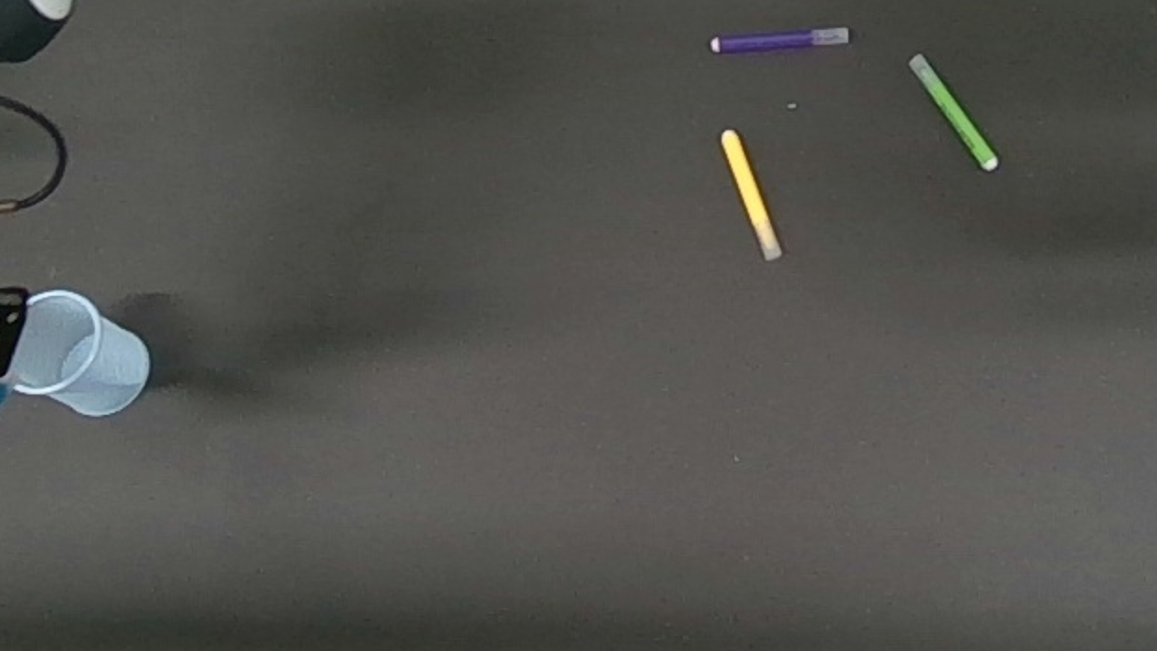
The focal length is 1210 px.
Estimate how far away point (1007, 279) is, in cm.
108.5
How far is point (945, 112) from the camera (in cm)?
113.6
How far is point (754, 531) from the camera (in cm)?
102.1
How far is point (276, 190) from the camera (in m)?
1.147
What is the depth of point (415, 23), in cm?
120.2
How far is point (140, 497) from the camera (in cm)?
104.4
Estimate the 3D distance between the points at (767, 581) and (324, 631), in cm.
36.9
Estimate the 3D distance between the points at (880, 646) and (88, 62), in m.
0.935
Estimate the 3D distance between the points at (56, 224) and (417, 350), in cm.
37.7
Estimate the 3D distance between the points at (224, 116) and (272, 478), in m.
0.362
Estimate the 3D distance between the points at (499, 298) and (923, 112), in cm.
43.2
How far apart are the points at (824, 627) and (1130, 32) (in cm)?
62.7
